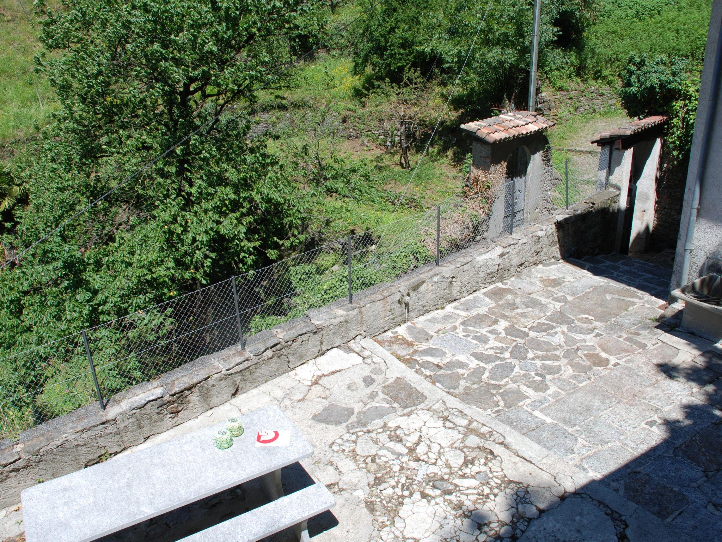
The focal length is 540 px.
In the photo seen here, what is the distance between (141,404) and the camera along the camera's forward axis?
5.42 metres

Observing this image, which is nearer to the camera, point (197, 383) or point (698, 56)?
point (197, 383)

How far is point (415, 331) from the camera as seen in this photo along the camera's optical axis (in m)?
7.28

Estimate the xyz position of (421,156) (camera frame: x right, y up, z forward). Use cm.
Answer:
(198, 376, 1783)

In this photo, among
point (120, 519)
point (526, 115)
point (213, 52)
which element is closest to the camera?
point (120, 519)

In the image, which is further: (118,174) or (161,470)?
(118,174)

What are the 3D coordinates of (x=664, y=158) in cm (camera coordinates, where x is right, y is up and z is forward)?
(660, 243, 1176)

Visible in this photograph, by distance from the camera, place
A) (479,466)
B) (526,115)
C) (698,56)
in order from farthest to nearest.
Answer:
(698,56) → (526,115) → (479,466)

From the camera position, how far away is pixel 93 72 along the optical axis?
8617mm

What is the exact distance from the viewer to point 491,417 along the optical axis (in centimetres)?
557

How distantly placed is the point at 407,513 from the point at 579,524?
1355mm

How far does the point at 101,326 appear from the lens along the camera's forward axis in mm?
6613

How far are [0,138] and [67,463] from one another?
59.3 feet

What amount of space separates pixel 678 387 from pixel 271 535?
4.56 metres

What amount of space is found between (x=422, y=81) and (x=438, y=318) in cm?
1471

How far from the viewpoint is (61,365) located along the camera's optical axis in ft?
18.7

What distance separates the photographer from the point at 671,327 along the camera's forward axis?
7078mm

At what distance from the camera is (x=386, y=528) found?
4.37m

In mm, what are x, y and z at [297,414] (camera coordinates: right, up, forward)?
(-677, -1528, 5754)

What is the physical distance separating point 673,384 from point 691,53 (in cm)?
1360

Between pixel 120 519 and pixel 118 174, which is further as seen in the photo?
pixel 118 174

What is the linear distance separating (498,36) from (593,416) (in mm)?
13924

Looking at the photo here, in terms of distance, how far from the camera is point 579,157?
15.8 metres
